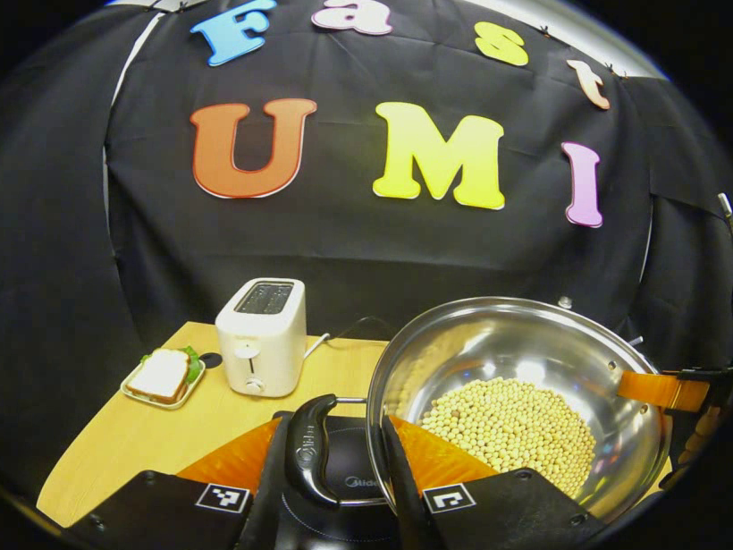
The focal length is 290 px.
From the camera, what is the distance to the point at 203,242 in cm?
60.7

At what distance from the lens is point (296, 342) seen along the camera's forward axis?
1.473ft

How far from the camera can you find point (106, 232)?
19.24 inches

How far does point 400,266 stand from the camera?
68.2 cm

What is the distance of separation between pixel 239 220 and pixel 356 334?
0.431 meters

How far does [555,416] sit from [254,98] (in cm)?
83.5

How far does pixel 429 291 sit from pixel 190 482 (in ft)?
2.260

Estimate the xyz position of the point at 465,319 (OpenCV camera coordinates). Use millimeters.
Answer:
(80, 39, 217)

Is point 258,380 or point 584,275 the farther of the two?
point 584,275

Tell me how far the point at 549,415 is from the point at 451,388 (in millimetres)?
95

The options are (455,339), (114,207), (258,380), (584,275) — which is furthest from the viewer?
(584,275)

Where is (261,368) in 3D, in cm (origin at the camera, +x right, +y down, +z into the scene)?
(-15.8, 16.1, 38.9)

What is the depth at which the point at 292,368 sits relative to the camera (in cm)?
42.2

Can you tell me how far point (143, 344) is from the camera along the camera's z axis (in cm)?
61.0

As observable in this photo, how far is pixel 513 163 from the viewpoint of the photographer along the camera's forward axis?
63.1 cm

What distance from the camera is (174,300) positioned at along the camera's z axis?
2.107ft

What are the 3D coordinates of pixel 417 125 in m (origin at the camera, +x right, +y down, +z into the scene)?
(0.131, -0.411, 0.596)

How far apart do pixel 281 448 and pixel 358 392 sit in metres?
0.393

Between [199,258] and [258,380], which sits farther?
[199,258]

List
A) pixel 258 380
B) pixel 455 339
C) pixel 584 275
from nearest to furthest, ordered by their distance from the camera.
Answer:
pixel 455 339 → pixel 258 380 → pixel 584 275

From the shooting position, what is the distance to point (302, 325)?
0.518 metres

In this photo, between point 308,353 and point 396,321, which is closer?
point 308,353

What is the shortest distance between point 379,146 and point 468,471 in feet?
2.234
